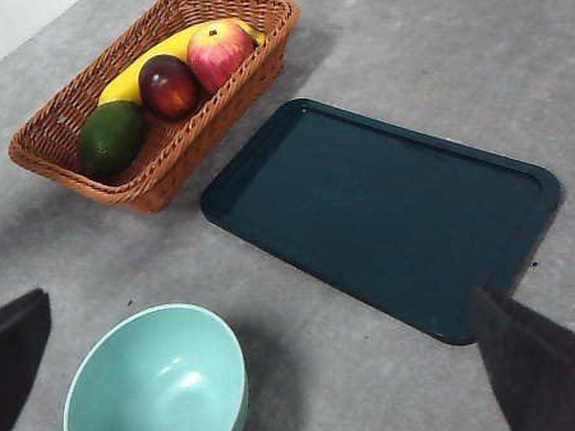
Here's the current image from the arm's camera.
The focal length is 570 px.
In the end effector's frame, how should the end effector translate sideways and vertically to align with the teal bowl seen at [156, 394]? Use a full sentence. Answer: The sideways and vertical offset from the gripper's axis to the teal bowl seen at [156, 394] is 74 mm left and 224 mm down.
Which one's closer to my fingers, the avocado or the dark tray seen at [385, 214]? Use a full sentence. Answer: Of the dark tray and the avocado, the fingertips are closer to the dark tray.
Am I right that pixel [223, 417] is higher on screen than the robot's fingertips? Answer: No.
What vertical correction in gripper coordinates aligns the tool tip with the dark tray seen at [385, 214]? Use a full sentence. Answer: For the arm to point straight at the dark tray seen at [385, 214], its up/down shift in the gripper's frame is 130 mm down.
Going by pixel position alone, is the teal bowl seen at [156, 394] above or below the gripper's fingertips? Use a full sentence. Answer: The teal bowl seen at [156, 394] appears below the gripper's fingertips in the camera image.
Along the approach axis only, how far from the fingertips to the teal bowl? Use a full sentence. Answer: Only counting the approach direction, the teal bowl is forward of the fingertip plane by 217 mm.
